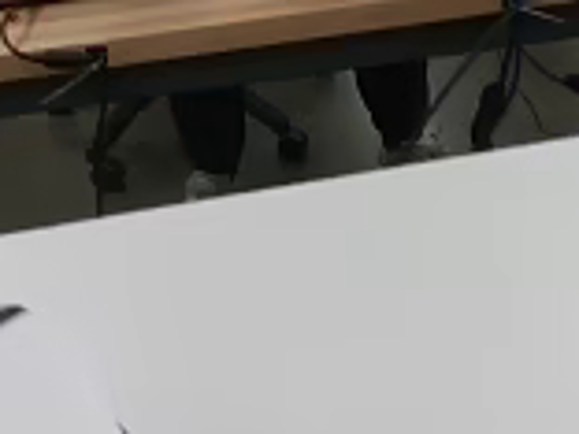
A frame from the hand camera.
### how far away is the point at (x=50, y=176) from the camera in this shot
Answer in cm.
239.9 cm

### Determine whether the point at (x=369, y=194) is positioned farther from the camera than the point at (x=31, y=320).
yes

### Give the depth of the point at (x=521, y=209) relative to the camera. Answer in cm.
56.5 cm

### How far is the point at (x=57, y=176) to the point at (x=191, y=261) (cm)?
190.0 cm

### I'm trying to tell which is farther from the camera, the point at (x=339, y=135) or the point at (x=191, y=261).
the point at (x=339, y=135)

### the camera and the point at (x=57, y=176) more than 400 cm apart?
no

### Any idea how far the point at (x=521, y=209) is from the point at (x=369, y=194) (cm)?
7.6 cm

